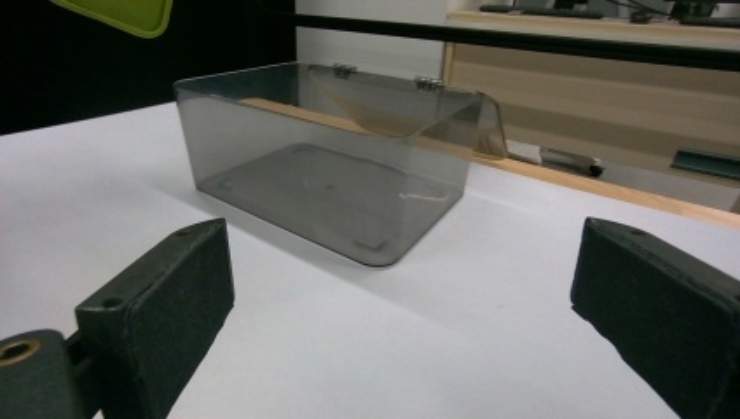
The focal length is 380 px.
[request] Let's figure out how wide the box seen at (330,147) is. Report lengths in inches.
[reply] I'd put it at 9.9 inches.
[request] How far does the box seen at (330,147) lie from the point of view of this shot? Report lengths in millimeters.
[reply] 243 millimeters, roughly.
